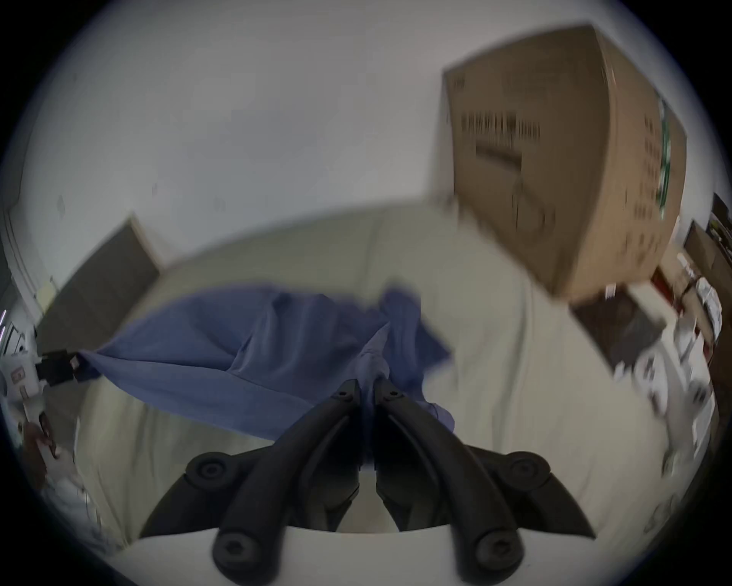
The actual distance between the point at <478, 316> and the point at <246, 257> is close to 55.3 cm.
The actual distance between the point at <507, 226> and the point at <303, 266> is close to 47.6 cm.
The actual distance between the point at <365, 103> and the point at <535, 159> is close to 55.0 cm.
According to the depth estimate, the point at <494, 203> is 46.9 cm from the camera.
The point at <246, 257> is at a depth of 52.1 cm.
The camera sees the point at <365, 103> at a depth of 52.7 cm.
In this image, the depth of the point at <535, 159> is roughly 26.7 cm.
